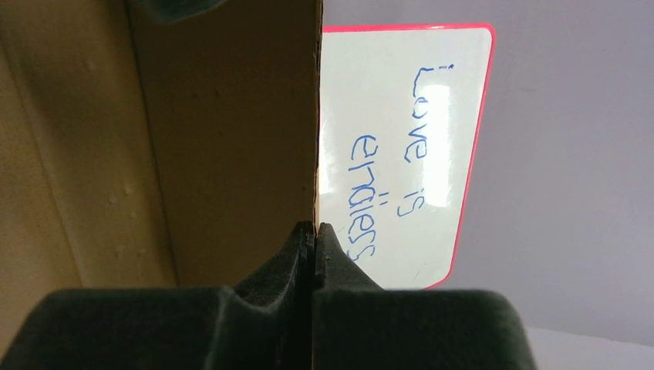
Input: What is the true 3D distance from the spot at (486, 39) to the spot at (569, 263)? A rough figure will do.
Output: The 3D distance between the spot at (486, 39) and the spot at (569, 263) comes to 0.48 m.
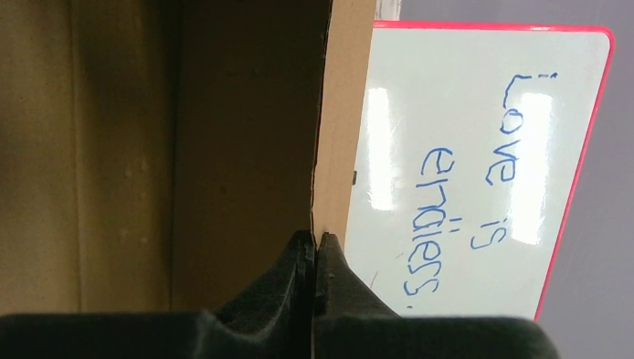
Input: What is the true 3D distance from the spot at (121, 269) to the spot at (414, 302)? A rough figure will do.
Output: The 3D distance between the spot at (121, 269) and the spot at (414, 302) comes to 0.18 m.
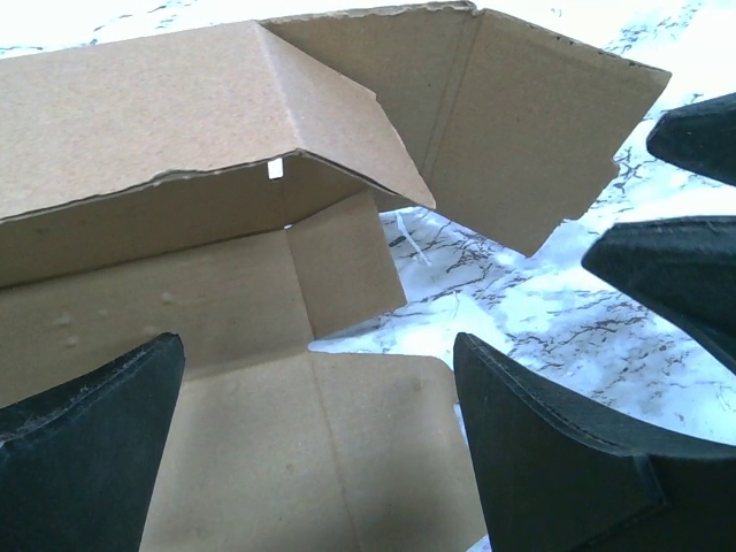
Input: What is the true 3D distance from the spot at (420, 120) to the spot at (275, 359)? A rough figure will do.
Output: The 3D distance between the spot at (420, 120) and the spot at (275, 359) comes to 0.09 m.
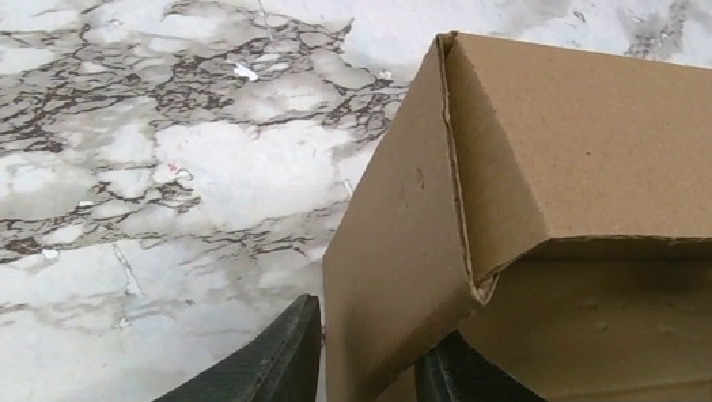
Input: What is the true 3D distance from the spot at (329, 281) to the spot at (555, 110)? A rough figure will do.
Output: The 3D distance between the spot at (329, 281) and the spot at (555, 110) comes to 0.09 m.
